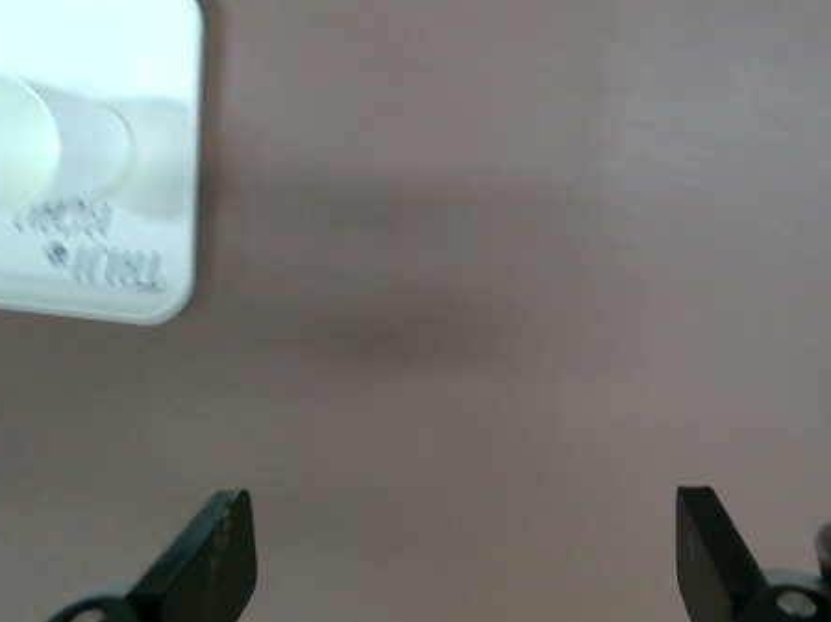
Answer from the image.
Operator: The tray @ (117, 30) right of the gripper?
a. No
b. Yes
Robot: a
Operator: How much up-down offset separates the cup from the TCP's approach line in the tool frame?
a. down by 8.7 cm
b. up by 8.7 cm
Robot: b
Operator: Along the approach direction, how far is the cup past the fingertips?
a. 34.8 cm
b. 23.9 cm
Robot: b
Operator: Is the cup left or right of the gripper, and by how much?
a. left by 26.7 cm
b. right by 26.7 cm
Robot: a
Operator: Looking at the wrist feed, should the fingers be moved up or down to point at the tray?
a. down
b. up
Robot: b
Operator: Compute the distance along the gripper's forward axis from the finger tips to the tray.
a. 55.7 cm
b. 30.0 cm
Robot: b
